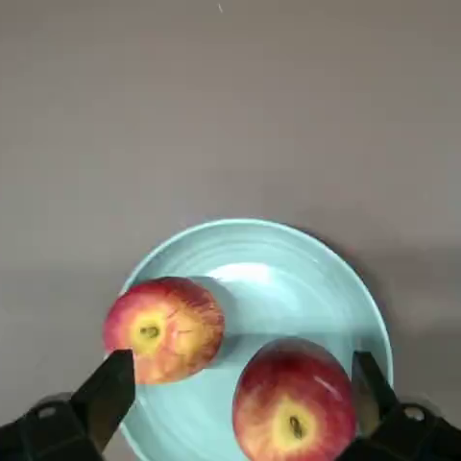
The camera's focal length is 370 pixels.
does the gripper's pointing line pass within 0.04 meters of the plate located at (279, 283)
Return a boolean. true
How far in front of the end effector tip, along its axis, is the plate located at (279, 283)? 4.5 inches more.
